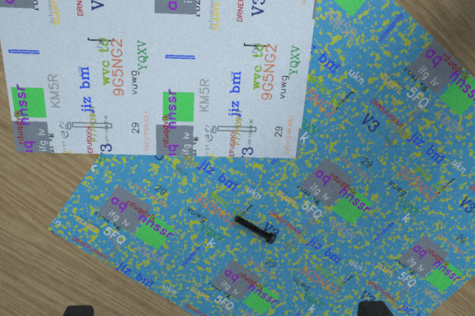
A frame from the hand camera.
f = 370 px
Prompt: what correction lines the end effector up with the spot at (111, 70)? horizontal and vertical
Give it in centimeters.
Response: 9cm to the left and 7cm up

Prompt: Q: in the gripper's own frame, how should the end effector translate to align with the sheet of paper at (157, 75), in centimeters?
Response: 5cm to the left and 6cm up

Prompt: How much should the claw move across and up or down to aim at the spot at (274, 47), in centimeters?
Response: 7cm to the right and 9cm up

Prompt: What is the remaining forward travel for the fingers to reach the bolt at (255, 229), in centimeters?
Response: About 27cm

